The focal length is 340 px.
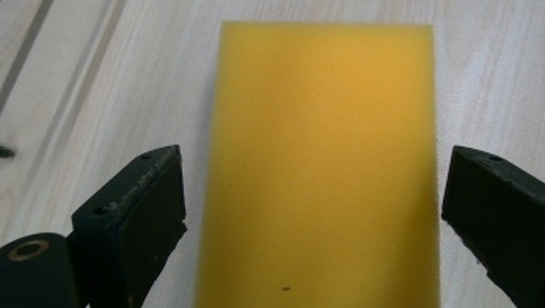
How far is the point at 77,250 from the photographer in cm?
6.6

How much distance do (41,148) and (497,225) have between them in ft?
0.546

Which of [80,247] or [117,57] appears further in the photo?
[117,57]

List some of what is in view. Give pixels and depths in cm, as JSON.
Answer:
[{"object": "sponge", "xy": [321, 173], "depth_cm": 10.0}]

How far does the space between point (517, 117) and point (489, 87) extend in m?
0.016

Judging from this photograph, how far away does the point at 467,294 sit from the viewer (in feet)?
0.405

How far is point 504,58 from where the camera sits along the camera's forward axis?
136 mm

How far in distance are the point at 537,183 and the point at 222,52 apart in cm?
9.2

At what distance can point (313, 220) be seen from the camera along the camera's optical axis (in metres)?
0.098

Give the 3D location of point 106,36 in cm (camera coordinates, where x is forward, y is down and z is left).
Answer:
(15.4, -5.3, 7.5)

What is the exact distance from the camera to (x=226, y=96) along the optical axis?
0.107m

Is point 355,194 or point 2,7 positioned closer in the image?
point 355,194

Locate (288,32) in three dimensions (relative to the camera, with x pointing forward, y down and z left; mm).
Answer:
(109, -39, -5)

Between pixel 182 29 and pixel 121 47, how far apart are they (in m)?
0.029

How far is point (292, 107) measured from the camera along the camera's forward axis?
0.343 feet

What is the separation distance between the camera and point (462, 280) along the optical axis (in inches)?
4.90

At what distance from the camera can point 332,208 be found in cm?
9.8
